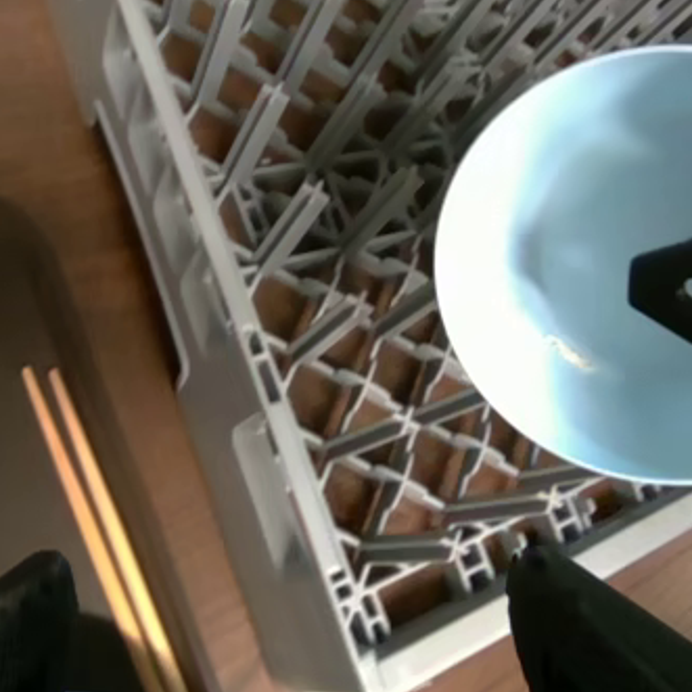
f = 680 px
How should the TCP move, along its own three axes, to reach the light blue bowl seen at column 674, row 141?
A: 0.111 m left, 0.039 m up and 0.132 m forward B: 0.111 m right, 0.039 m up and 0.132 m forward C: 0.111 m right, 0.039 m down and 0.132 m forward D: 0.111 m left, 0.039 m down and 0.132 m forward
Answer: B: 0.111 m right, 0.039 m up and 0.132 m forward
